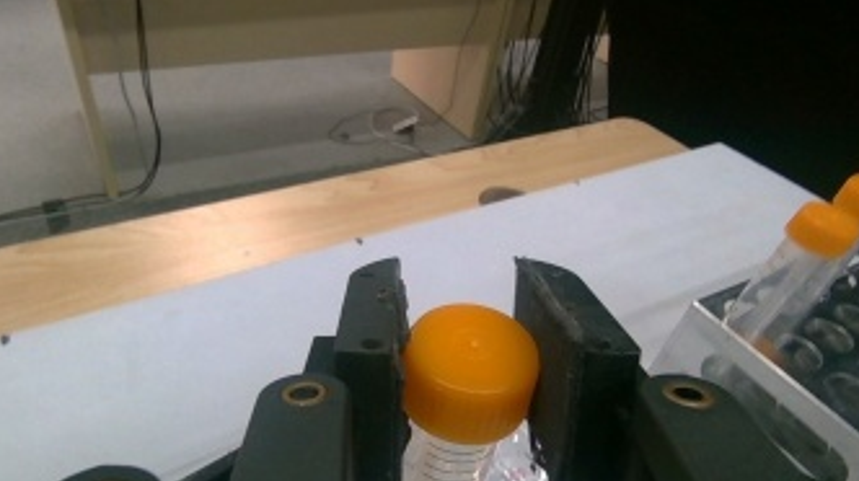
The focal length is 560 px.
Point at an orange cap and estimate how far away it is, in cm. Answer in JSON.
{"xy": [826, 228], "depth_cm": 19.9}
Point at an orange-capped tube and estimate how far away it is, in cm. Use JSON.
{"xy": [472, 352], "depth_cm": 9.3}
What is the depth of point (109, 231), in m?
0.373
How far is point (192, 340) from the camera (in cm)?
28.8
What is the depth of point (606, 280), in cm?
36.3
